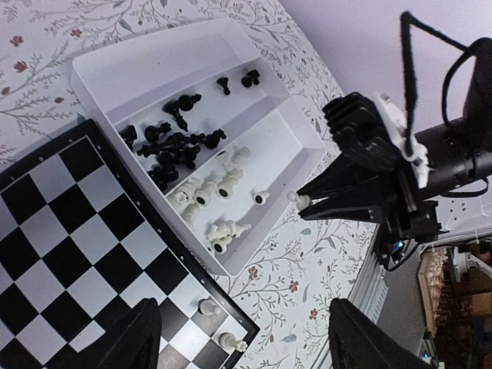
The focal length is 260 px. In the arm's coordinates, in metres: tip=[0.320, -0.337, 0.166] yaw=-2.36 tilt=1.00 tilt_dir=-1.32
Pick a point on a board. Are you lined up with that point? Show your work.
Board: pixel (88, 249)
Where the gripper would land if lowered straight down: (140, 288)
Offset right in the image: about -0.050 m
Offset up in the image: about 0.028 m
Image right, in the arm's axes = (cos(yaw), sin(yaw)) = (cos(-2.36), sin(-2.36)) = (-0.710, -0.704)
Image up, in the arm's axes = (-sin(yaw), cos(yaw)) = (0.704, -0.710)
Move = offset right * image right + offset up * image up = -0.050 * (-0.710, -0.704) + 0.028 * (0.704, -0.710) = (0.055, 0.015) m
Target = tip + move = (0.320, -0.337) + (0.055, 0.015) = (0.375, -0.322) m
Distance to move = sqrt(0.055^2 + 0.015^2) = 0.057 m
Lined up (within 0.02 m)? 0.057 >= 0.02, so no
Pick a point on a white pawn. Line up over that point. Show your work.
White pawn: pixel (207, 307)
Where the gripper would land if lowered straight down: (140, 288)
Offset right in the image: about 0.064 m
Offset up in the image: about -0.015 m
Image right, in the arm's axes = (cos(yaw), sin(yaw)) = (cos(-2.36), sin(-2.36)) = (-0.710, -0.704)
Image up, in the arm's axes = (-sin(yaw), cos(yaw)) = (0.704, -0.710)
Move = offset right * image right + offset up * image up = 0.064 * (-0.710, -0.704) + (-0.015) * (0.704, -0.710) = (-0.056, -0.034) m
Target = tip + move = (0.320, -0.337) + (-0.056, -0.034) = (0.264, -0.371) m
Distance to move = sqrt((-0.056)^2 + (-0.034)^2) = 0.066 m
Lined up before the move (within 0.02 m)? 0.066 >= 0.02, so no
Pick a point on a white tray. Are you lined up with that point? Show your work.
White tray: pixel (124, 81)
Where the gripper would land if lowered straight down: (140, 288)
Offset right in the image: about -0.049 m
Offset up in the image: about 0.211 m
Image right, in the arm's axes = (cos(yaw), sin(yaw)) = (cos(-2.36), sin(-2.36)) = (-0.710, -0.704)
Image up, in the arm's axes = (-sin(yaw), cos(yaw)) = (0.704, -0.710)
Move = offset right * image right + offset up * image up = -0.049 * (-0.710, -0.704) + 0.211 * (0.704, -0.710) = (0.183, -0.115) m
Target = tip + move = (0.320, -0.337) + (0.183, -0.115) = (0.503, -0.452) m
Distance to move = sqrt(0.183^2 + (-0.115)^2) = 0.216 m
Lined up (within 0.02 m)? 0.216 >= 0.02, so no
